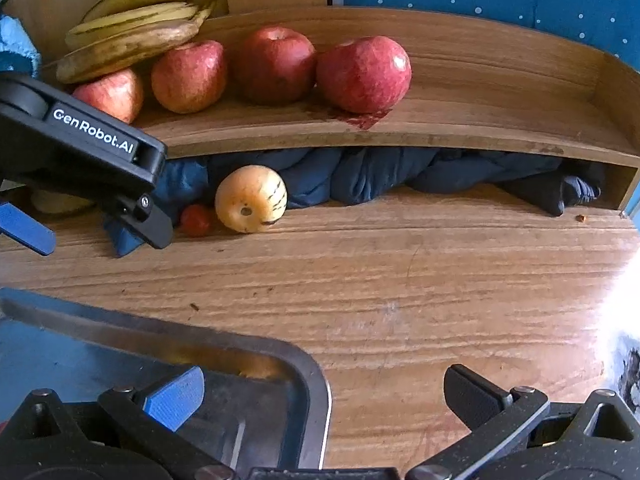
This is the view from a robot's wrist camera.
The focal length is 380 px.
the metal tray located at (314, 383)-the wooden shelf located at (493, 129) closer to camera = metal tray
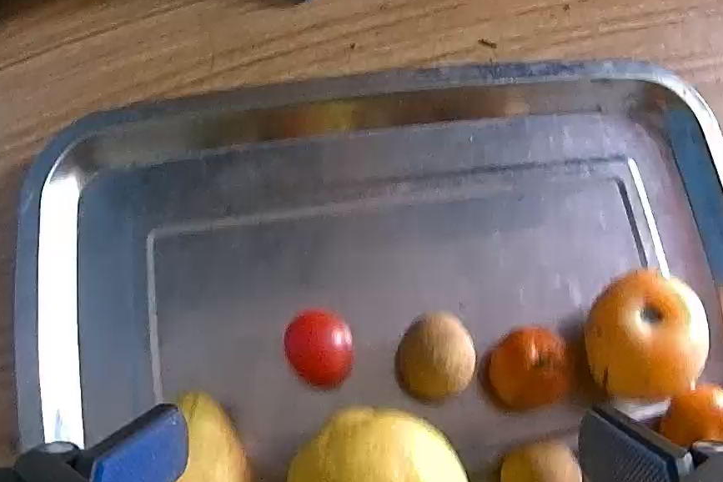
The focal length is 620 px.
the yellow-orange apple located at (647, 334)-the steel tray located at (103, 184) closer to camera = yellow-orange apple
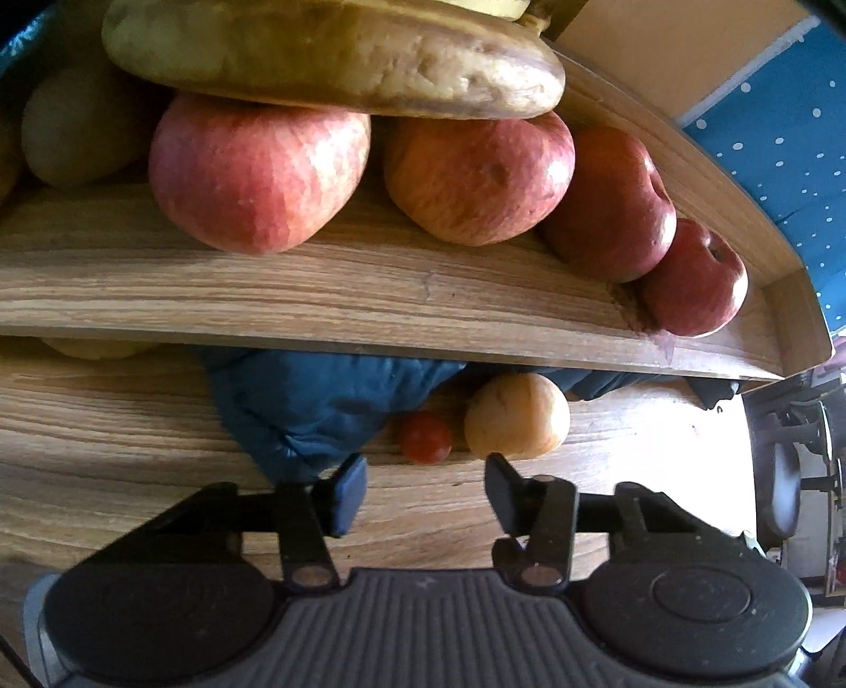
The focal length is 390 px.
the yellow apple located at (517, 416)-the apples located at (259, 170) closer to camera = apples
